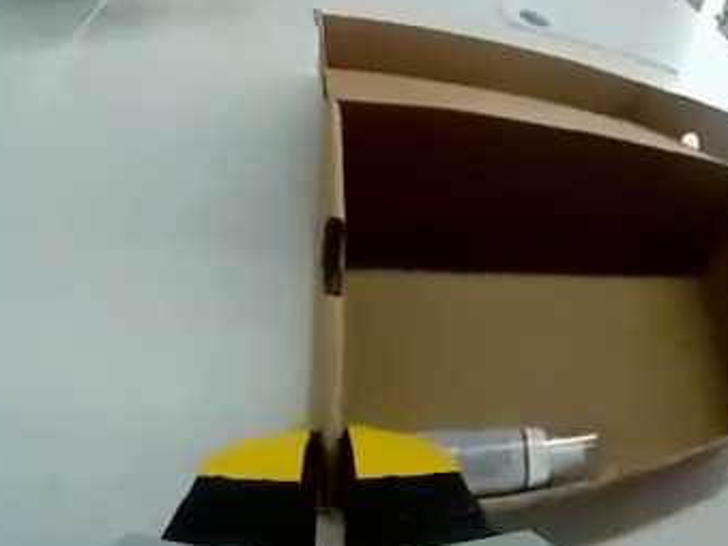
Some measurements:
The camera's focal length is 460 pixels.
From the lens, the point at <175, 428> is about 18 cm away.
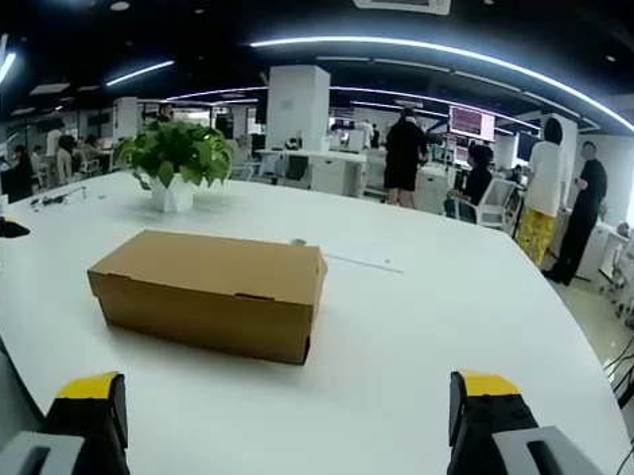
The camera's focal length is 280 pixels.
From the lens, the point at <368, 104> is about 577 cm away.
